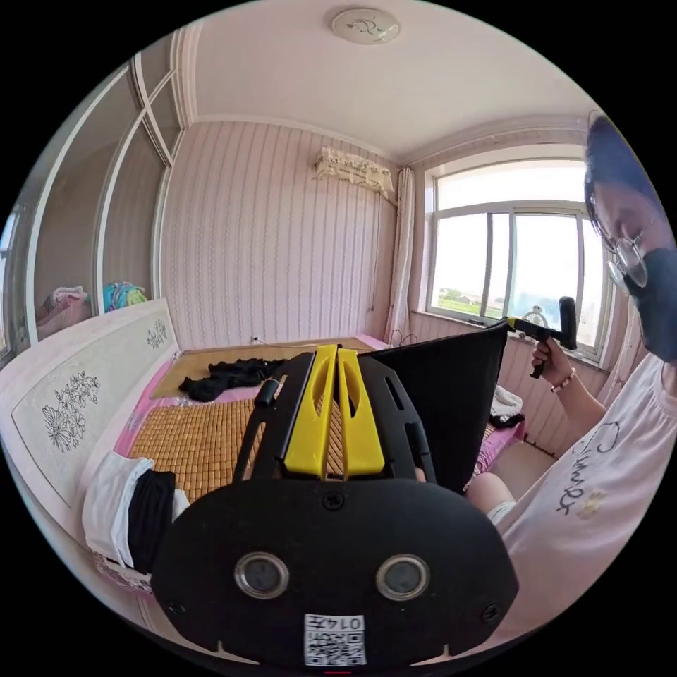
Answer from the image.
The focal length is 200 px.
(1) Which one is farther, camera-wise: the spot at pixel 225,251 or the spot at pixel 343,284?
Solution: The spot at pixel 343,284
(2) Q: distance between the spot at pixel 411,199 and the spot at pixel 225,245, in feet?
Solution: Approx. 7.8 ft
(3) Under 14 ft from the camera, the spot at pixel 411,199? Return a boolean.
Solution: True
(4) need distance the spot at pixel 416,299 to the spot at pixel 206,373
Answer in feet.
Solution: Approx. 8.1 ft
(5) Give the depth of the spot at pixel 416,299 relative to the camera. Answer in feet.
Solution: Approx. 8.1 ft
